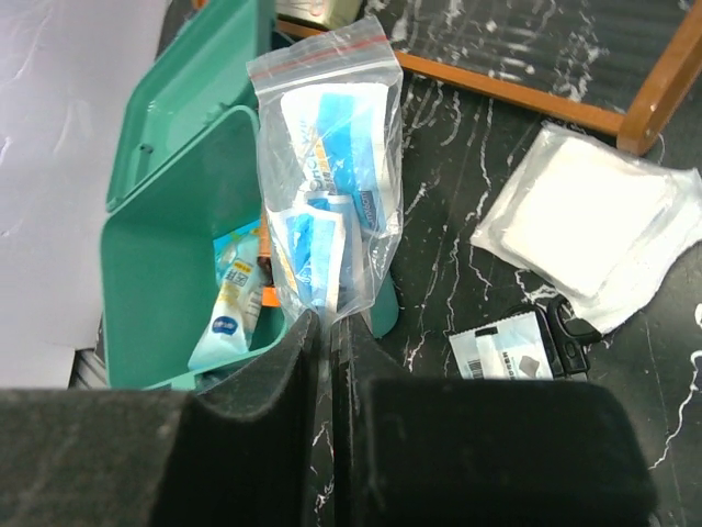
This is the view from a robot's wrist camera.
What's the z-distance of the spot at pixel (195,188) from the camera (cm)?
Roughly 34.9 centimeters from the viewpoint.
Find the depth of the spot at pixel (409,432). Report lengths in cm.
Estimated at 3.2 centimeters.
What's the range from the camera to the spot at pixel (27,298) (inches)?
Its depth is about 23.4 inches.
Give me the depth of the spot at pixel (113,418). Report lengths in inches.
Looks like 1.2 inches.
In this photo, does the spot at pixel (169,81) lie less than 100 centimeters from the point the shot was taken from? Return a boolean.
true
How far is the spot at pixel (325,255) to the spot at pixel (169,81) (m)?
Best guess: 0.388 meters.
